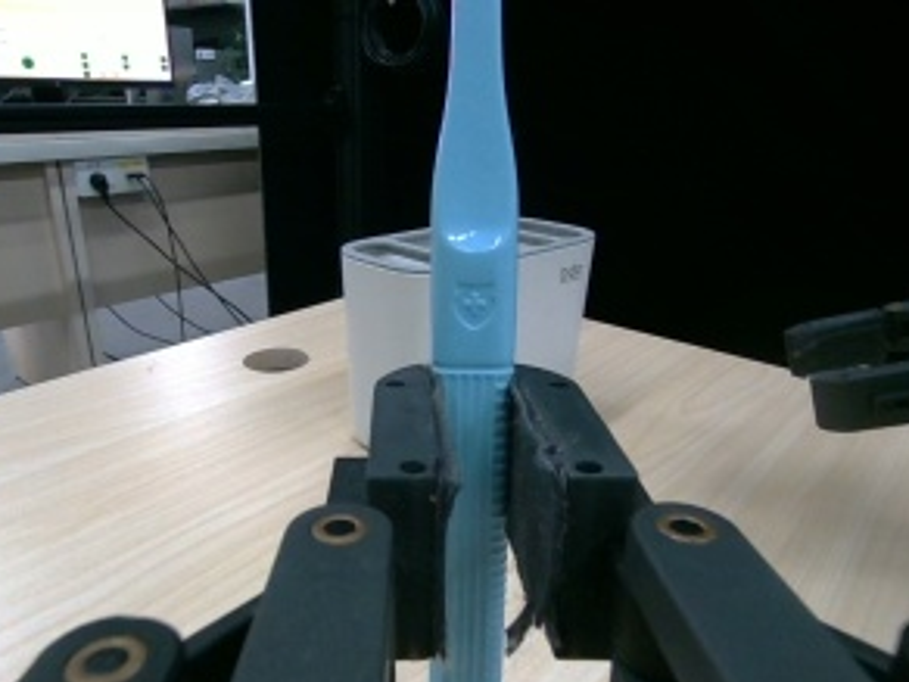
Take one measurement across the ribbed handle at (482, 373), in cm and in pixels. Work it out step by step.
Physical size: about 1.0 cm
Edges: (437, 373), (512, 373)
Size in pixels = 512 - 437 = 75 px
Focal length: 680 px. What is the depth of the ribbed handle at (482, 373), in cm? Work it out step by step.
Distance = focal length * physical size / size in pixels = 680 * 1.0 / 75 = 9.1 cm
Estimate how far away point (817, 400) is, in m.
0.266
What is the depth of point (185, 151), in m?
1.587
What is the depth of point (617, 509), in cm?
7.2
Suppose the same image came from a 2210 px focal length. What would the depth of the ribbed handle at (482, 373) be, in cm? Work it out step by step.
Distance = focal length * physical size / size in pixels = 2210 * 1.0 / 75 = 29.5 cm
